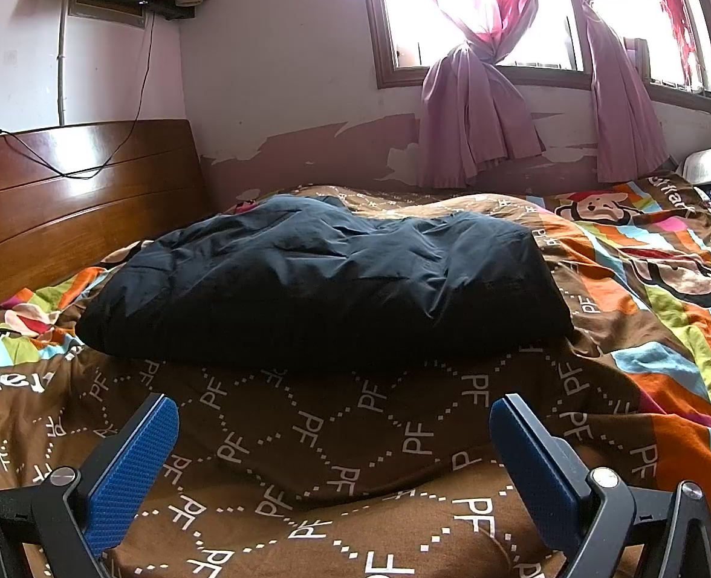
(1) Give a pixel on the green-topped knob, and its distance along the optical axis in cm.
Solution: I can't spot any green-topped knob.
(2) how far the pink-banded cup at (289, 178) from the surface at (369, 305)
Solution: I can't spot any pink-banded cup.
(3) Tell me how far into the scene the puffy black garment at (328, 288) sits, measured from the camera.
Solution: Roughly 33.3cm from the viewpoint.
